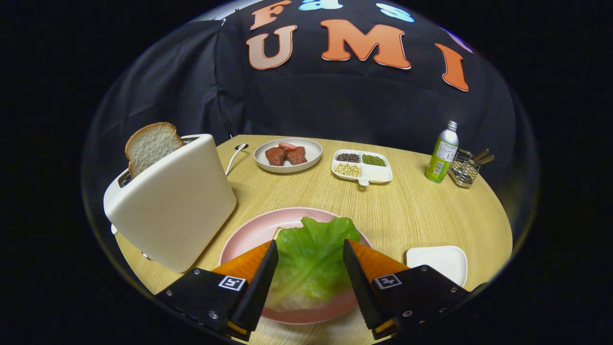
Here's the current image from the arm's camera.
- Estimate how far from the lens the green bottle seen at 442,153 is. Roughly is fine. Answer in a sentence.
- The green bottle seen at 442,153 lies at roughly 31 cm from the camera.
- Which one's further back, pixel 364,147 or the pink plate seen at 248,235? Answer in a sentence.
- Looking at pixel 364,147 and the pink plate seen at 248,235, the one further back is pixel 364,147.
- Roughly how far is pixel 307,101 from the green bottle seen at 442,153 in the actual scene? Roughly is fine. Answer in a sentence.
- The estimated distance from the green bottle seen at 442,153 to pixel 307,101 is 61 cm.
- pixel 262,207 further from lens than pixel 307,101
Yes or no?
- No
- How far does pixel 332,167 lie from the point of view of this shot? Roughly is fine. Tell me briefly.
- The range from the camera to pixel 332,167 is 41 cm.
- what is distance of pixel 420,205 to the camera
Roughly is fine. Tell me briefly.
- Pixel 420,205 has a depth from the camera of 29 cm.
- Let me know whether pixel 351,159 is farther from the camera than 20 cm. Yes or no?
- Yes
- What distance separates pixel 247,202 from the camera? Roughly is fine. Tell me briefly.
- Measured from the camera, pixel 247,202 is 31 cm away.
